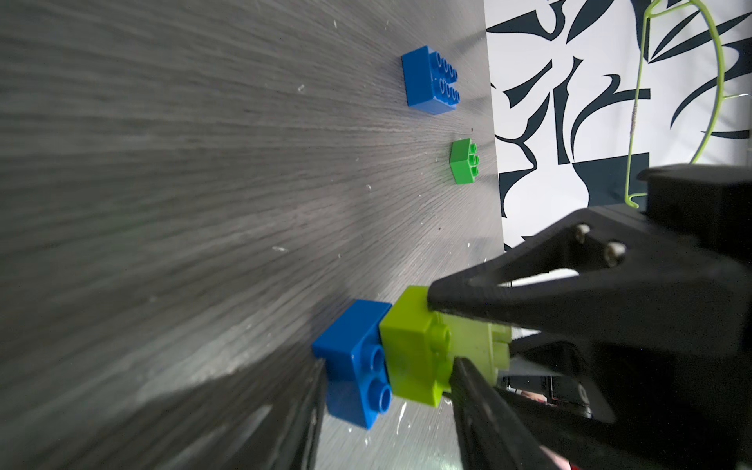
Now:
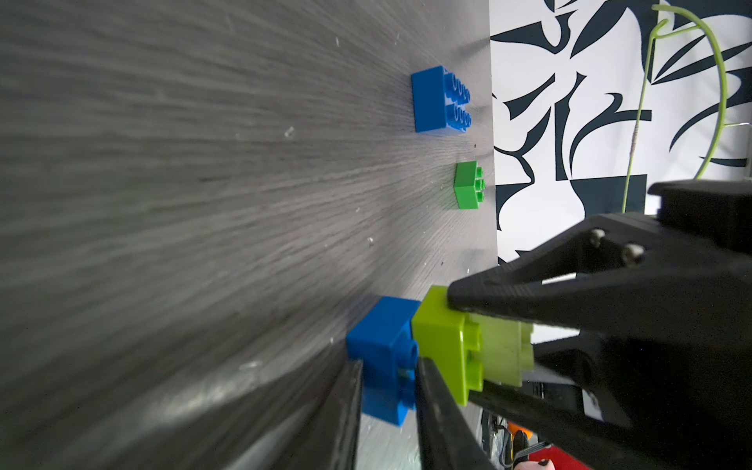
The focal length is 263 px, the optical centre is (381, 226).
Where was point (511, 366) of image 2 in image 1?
moved
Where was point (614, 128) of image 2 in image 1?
[613, 109]
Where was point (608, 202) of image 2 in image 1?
[611, 183]
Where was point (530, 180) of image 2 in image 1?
[532, 166]
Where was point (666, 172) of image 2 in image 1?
[668, 149]
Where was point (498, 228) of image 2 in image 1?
[503, 215]
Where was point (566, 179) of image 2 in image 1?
[569, 162]
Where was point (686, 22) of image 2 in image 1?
[679, 0]
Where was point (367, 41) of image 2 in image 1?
[359, 25]
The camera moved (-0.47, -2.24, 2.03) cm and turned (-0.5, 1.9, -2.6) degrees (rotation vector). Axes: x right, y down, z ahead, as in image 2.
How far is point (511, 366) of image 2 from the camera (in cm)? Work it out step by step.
Match in image 1: it moved, so can't triangulate
Estimated depth ≈ 9.7 cm
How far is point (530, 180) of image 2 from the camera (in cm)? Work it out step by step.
Match in image 1: (532, 166)
Lens distortion: small
Corrected for the turn = (532, 166) rotated by (0.5, -1.9, 2.6) degrees = (523, 171)
Shift in y = 171 - 180 = -9 px, too small to triangulate
Estimated depth ≈ 63.5 cm
